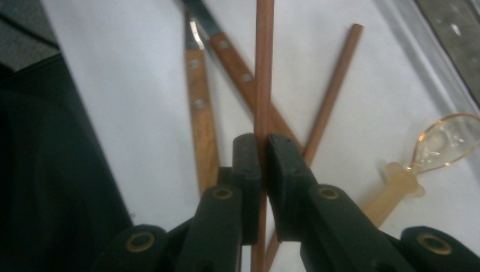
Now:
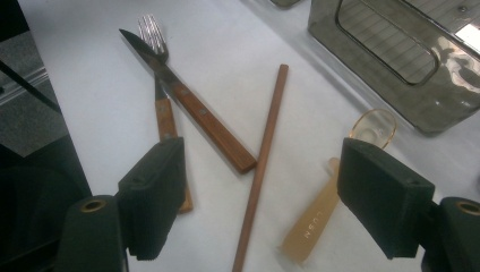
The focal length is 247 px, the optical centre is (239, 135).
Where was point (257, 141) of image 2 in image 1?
[307, 123]
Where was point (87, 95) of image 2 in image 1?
[92, 24]
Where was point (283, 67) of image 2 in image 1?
[357, 27]
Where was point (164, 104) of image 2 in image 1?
[197, 58]
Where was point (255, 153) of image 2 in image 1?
[302, 138]
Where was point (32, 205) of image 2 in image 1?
[33, 147]
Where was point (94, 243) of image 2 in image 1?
on the gripper
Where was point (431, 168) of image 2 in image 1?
out of view
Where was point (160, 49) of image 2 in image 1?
out of view
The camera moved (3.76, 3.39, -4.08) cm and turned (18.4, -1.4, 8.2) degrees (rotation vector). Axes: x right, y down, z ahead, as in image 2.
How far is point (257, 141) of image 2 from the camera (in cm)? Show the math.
Same point in image 1: (307, 123)
Lens distortion: small
With the camera's turn undone = (307, 123) rotated by (-18.4, 1.4, -8.2) degrees = (319, 193)
Parallax in x = 319 - 257 = 62 px
Pixels from centre = 319 - 239 = 80 px
Depth = (focal length × move right - pixels from centre × move ahead) / parallax = (247 × 3.76 - 80 × (-4.08)) / 62 = (928.72 - (-326.4)) / 62 = 1255.12 / 62 = 20.2 cm
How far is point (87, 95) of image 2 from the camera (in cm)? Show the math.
Same point in image 1: (92, 24)
Lens distortion: small
With the camera's turn undone = (92, 24) rotated by (-18.4, 1.4, -8.2) degrees = (102, 130)
Parallax in y = 130 - 95 = 35 px
Pixels from centre = 130 - 135 = -5 px
Depth = (focal length × move down - pixels from centre × move ahead) / parallax = (247 × 3.39 - (-5) × (-4.08)) / 35 = (837.33 - 20.4) / 35 = 816.93 / 35 = 23.3 cm
